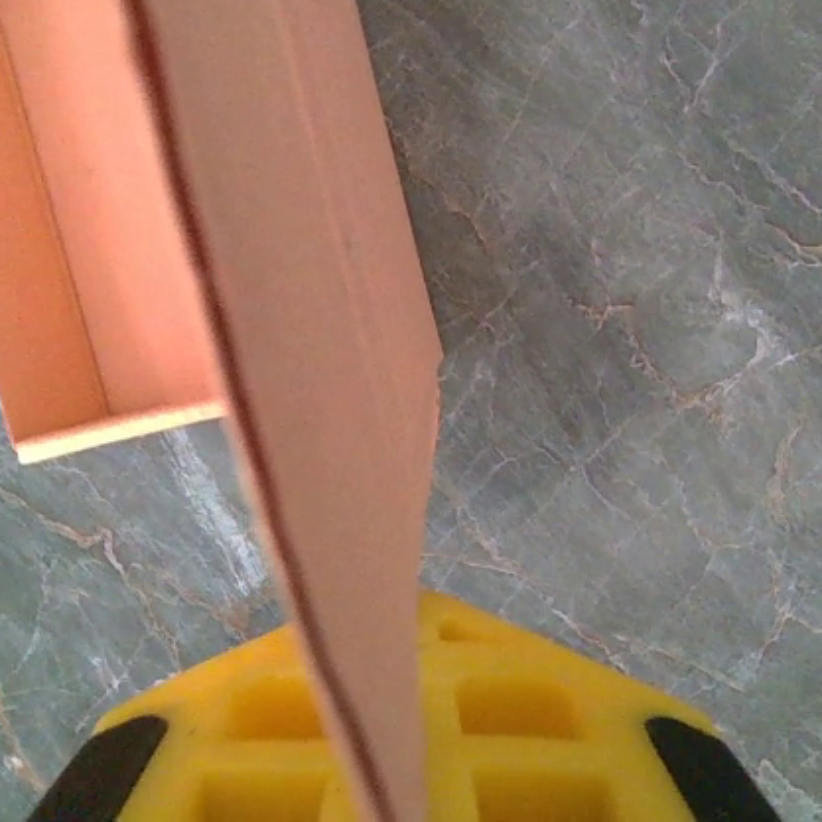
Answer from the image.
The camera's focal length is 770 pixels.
[request] How far must the end effector travel sideways and vertically to aim directly at the box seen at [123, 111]?
[reply] Left: 7.6 cm; up: 3.8 cm.
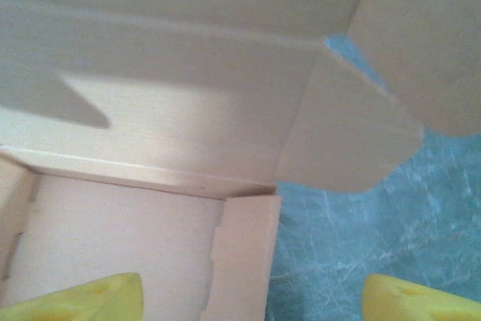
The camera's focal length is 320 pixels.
[request] How far must the end effector travel sideways and vertically to aim directly at the box seen at [156, 102]?
[reply] Left: 2.9 cm; up: 4.9 cm.
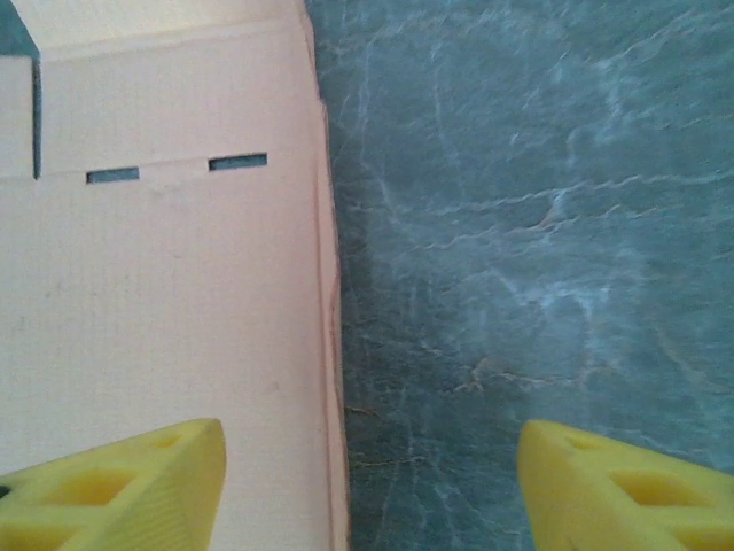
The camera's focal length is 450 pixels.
[request] How far must the end effector travel sideways and vertically to aim directly at the paper box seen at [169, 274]?
[reply] Left: 6.8 cm; up: 0.7 cm.
